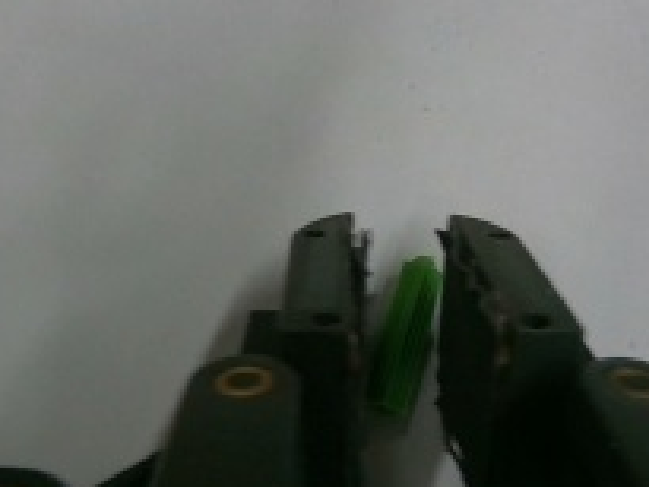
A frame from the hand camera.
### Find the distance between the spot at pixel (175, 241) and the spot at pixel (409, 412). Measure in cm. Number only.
4.7

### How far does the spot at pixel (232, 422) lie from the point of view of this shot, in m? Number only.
0.062

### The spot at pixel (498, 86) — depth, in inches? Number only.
5.1

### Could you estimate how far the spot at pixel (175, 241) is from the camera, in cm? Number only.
11.5

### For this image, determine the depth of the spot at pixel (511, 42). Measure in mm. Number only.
133

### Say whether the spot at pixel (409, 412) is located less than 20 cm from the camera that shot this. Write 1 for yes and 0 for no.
1

